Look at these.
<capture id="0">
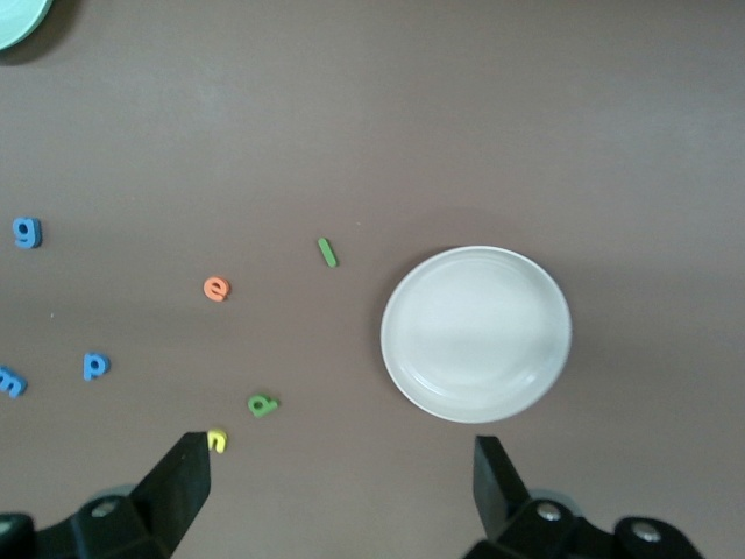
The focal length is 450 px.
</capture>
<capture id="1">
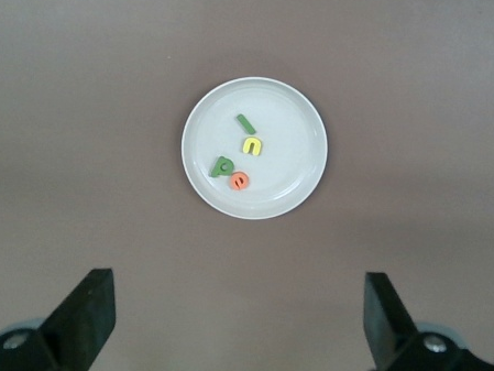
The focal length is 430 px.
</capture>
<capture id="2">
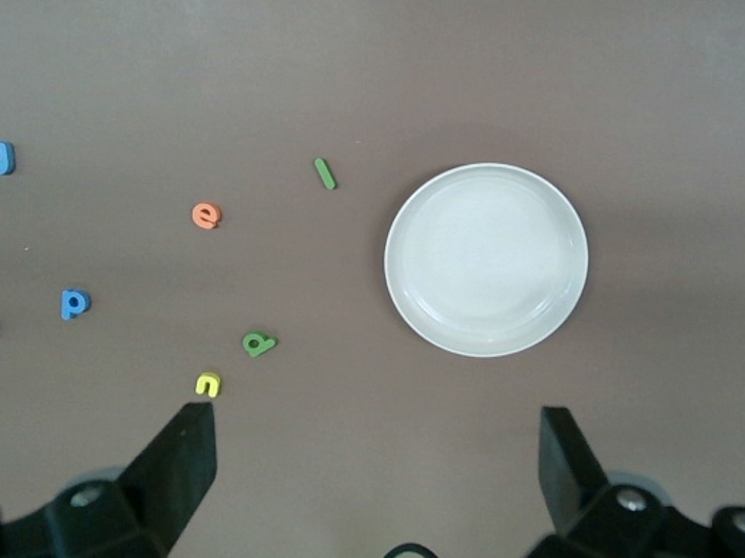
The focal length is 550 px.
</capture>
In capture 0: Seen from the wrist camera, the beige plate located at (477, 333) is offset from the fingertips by 0.127 m to the right.
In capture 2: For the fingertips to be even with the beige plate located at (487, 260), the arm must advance 0.397 m.
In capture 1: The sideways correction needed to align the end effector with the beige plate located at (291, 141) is 0.043 m to the right.
